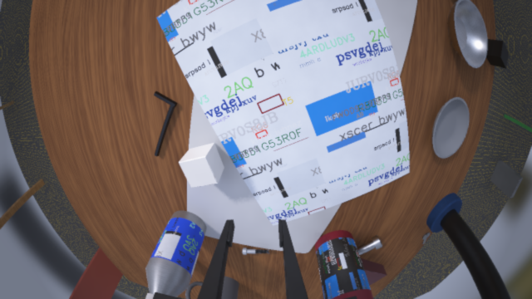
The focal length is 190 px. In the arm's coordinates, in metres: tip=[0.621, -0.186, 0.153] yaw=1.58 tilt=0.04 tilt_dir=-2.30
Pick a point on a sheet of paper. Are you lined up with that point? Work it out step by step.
Sheet of paper: pixel (296, 95)
Spot straight below the gripper: (261, 167)
Error right in the picture ≈ 0.037 m
Error up in the picture ≈ 0.080 m
Picture right, in the arm's axes = (cos(yaw), sin(yaw)) = (cos(1.58), sin(1.58)) = (-0.009, 1.000)
Picture up, in the arm's axes = (-sin(yaw), cos(yaw)) = (-1.000, -0.009)
Move = error right × picture right + error up × picture up = 0.037 × (-0.009, 1.000) + 0.080 × (-1.000, -0.009) = (-0.080, 0.036) m
Goal = tip + move = (0.621, -0.186) + (-0.080, 0.036) = (0.541, -0.150) m
Distance to move = √((-0.080)² + 0.036²) = 0.088 m
Lined up (within 0.02 m)? 0.088 ≥ 0.02, so no
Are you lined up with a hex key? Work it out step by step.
Hex key: pixel (166, 120)
Spot straight below the gripper: (261, 167)
Error right in the picture ≈ -0.102 m
Error up in the picture ≈ 0.060 m
Picture right, in the arm's axes = (cos(yaw), sin(yaw)) = (cos(1.58), sin(1.58)) = (-0.009, 1.000)
Picture up, in the arm's axes = (-sin(yaw), cos(yaw)) = (-1.000, -0.009)
Move = error right × picture right + error up × picture up = -0.102 × (-0.009, 1.000) + 0.060 × (-1.000, -0.009) = (-0.059, -0.103) m
Goal = tip + move = (0.621, -0.186) + (-0.059, -0.103) = (0.562, -0.289) m
Distance to move = √((-0.059)² + (-0.103)²) = 0.119 m
Lined up (within 0.02 m)? 0.119 ≥ 0.02, so no
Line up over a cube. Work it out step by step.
Cube: pixel (202, 165)
Spot straight below the gripper: (261, 167)
Error right in the picture ≈ -0.055 m
Error up in the picture ≈ 0.022 m
Picture right, in the arm's axes = (cos(yaw), sin(yaw)) = (cos(1.58), sin(1.58)) = (-0.009, 1.000)
Picture up, in the arm's axes = (-sin(yaw), cos(yaw)) = (-1.000, -0.009)
Move = error right × picture right + error up × picture up = -0.055 × (-0.009, 1.000) + 0.022 × (-1.000, -0.009) = (-0.022, -0.055) m
Goal = tip + move = (0.621, -0.186) + (-0.022, -0.055) = (0.599, -0.241) m
Distance to move = √((-0.022)² + (-0.055)²) = 0.059 m
Lined up before moving (within 0.02 m)? 0.059 ≥ 0.02, so no
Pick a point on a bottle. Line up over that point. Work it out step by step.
Bottle: pixel (175, 255)
Spot straight below the gripper: (261, 167)
Error right in the picture ≈ -0.102 m
Error up in the picture ≈ -0.079 m
Picture right, in the arm's axes = (cos(yaw), sin(yaw)) = (cos(1.58), sin(1.58)) = (-0.009, 1.000)
Picture up, in the arm's axes = (-sin(yaw), cos(yaw)) = (-1.000, -0.009)
Move = error right × picture right + error up × picture up = -0.102 × (-0.009, 1.000) + (-0.079) × (-1.000, -0.009) = (0.080, -0.101) m
Goal = tip + move = (0.621, -0.186) + (0.080, -0.101) = (0.701, -0.287) m
Distance to move = √(0.080² + (-0.101)²) = 0.129 m
Lined up before moving (within 0.02 m)? 0.129 ≥ 0.02, so no
